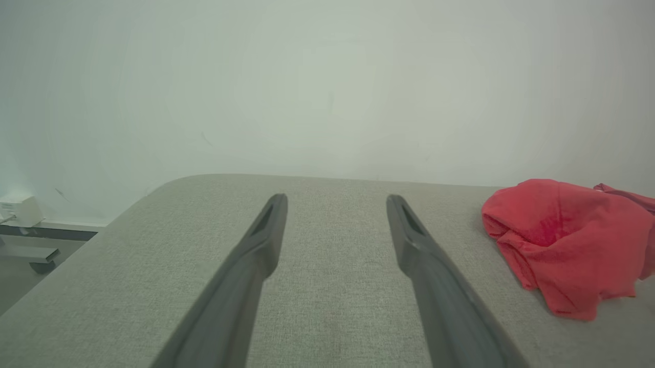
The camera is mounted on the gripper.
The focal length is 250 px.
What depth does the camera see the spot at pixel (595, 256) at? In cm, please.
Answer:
21.5 cm
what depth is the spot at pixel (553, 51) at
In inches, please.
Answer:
21.7 in
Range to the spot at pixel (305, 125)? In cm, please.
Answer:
62.5 cm
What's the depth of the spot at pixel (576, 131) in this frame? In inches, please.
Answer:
24.9 in
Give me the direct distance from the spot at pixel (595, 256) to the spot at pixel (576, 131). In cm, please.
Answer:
63.8 cm
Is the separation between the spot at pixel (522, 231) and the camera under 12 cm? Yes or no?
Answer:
No
